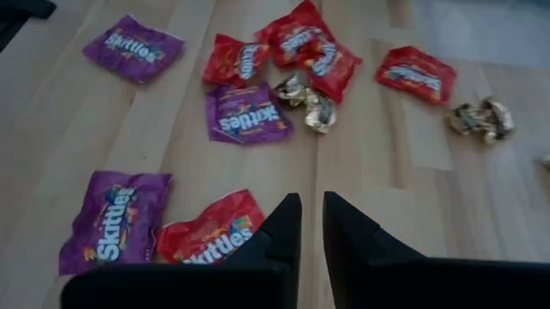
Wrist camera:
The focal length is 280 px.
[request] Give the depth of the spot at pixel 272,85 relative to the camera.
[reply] About 0.299 m.
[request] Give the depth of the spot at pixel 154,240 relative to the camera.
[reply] About 0.206 m.
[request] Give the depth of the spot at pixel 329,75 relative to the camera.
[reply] About 0.284 m.
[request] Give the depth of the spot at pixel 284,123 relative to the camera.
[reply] About 0.266 m.
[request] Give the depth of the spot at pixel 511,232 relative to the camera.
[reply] About 0.244 m.
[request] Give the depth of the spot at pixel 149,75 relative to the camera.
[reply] About 0.281 m.
